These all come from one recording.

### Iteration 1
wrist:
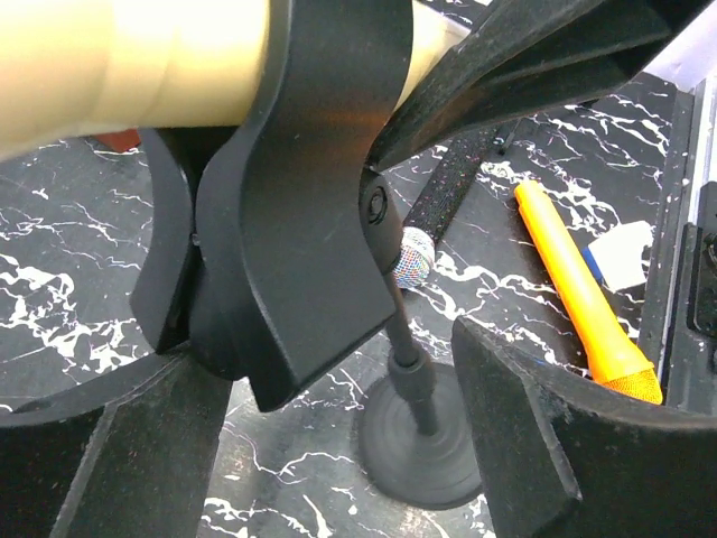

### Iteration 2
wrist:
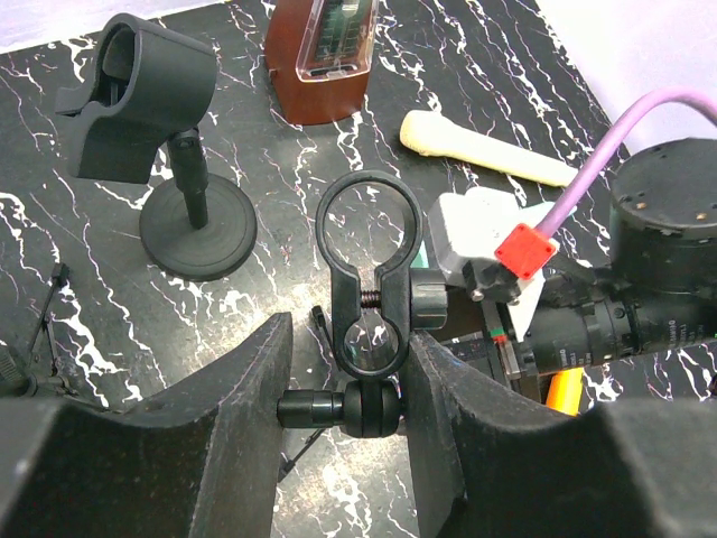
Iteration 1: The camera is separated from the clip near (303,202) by 9 cm.
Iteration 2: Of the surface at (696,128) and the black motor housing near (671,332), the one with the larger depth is the surface at (696,128).
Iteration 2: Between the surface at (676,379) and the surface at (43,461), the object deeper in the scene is the surface at (676,379).
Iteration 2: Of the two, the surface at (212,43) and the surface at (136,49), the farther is the surface at (212,43).
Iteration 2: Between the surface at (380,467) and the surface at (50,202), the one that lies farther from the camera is the surface at (50,202).
